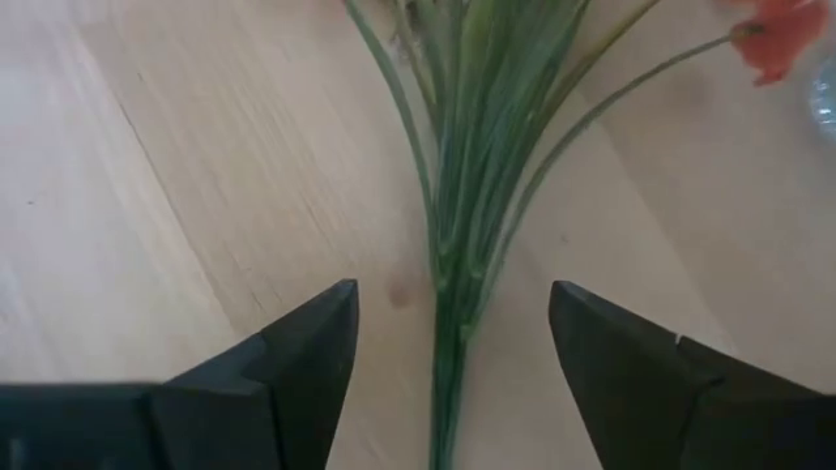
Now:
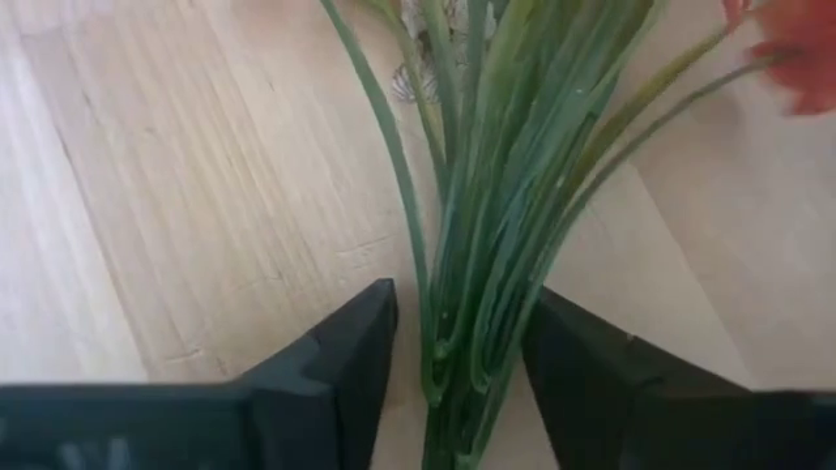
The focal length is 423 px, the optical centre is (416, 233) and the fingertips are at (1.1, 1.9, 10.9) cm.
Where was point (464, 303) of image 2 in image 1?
[458, 214]
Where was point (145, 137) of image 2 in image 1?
[192, 106]
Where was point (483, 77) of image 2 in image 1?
[464, 39]
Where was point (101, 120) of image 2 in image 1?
[153, 94]
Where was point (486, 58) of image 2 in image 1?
[465, 21]
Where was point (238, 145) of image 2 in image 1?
[267, 108]
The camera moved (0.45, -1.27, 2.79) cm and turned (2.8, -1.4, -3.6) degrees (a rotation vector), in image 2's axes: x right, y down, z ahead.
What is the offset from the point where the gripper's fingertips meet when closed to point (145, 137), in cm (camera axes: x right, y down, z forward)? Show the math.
Same point in image 1: (192, 106)
Lens distortion: small
With the camera's turn undone = (192, 106) rotated by (-2.8, 1.4, 3.6) degrees = (216, 117)
Parallax in x = 216 - 145 = 71 px
Pixels from centre = 216 - 416 = -200 px
Depth = (focal length * move right - pixels from centre * move ahead) / parallax = (423 * 0.45 - (-200) * 2.79) / 71 = (190.35 - (-558)) / 71 = 748.35 / 71 = 10.5 cm
Right of the camera = (x - centre x) * depth / focal length = (145 - 416) * 10.5 / 423 = -6.7 cm
Down from the camera = (y - centre y) * depth / focal length = (137 - 233) * 10.5 / 423 = -2.4 cm
Offset = (right, down, depth) - fingertips = (-6.7, -2.4, 10.5) - (1.1, 1.9, 10.9) = (-7.8, -4.3, -0.4) cm
If I closed now, would that point be between the fingertips? no
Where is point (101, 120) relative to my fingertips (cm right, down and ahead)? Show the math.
Same point in image 1: (153, 94)
Lens distortion: small
With the camera's turn undone = (153, 94) rotated by (-2.8, 1.4, 3.6) degrees = (179, 103)
Parallax in x = 179 - 101 = 78 px
Pixels from centre = 179 - 416 = -237 px
Depth = (focal length * move right - pixels from centre * move ahead) / parallax = (423 * 0.45 - (-237) * 2.79) / 78 = (190.35 - (-661.23)) / 78 = 851.58 / 78 = 10.9 cm
Right of the camera = (x - centre x) * depth / focal length = (101 - 416) * 10.9 / 423 = -8.1 cm
Down from the camera = (y - centre y) * depth / focal length = (120 - 233) * 10.9 / 423 = -2.9 cm
Offset = (right, down, depth) - fingertips = (-8.1, -2.9, 10.9) - (1.1, 1.9, 10.9) = (-9.2, -4.8, 0.0) cm
If I closed now, would that point be between the fingertips? no
